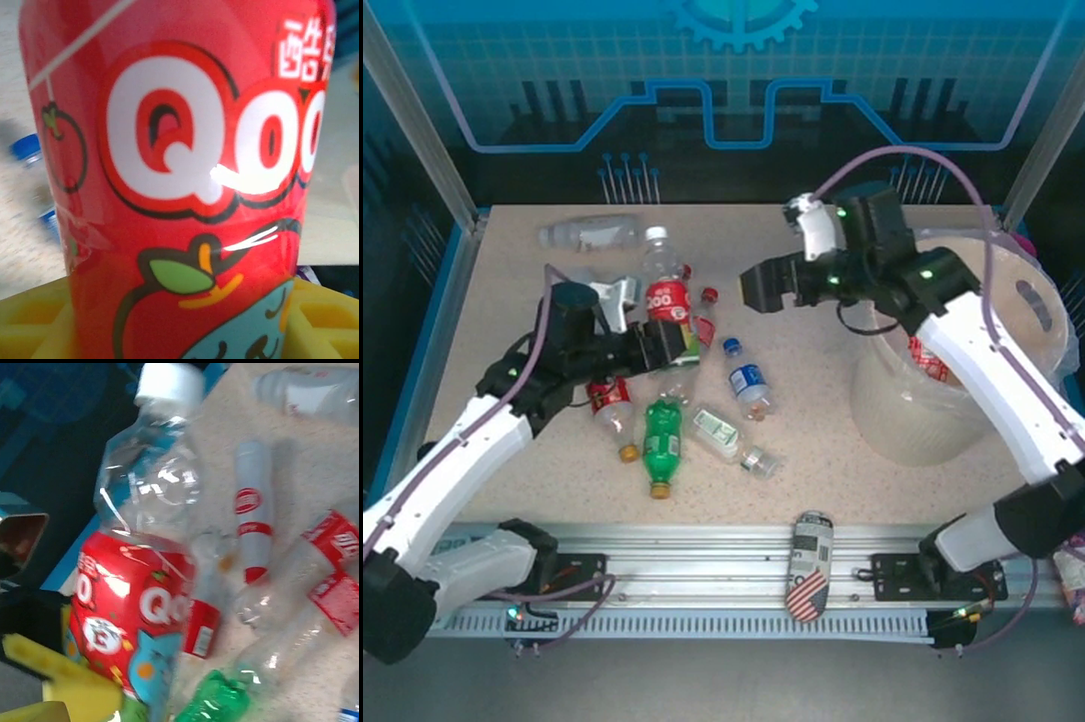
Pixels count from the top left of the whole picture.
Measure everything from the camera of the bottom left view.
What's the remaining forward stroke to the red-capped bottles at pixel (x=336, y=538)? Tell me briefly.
The approach-axis offset between the TCP and the red-capped bottles at pixel (x=336, y=538) is 302 millimeters.
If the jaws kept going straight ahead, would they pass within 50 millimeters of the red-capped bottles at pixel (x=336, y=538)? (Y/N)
N
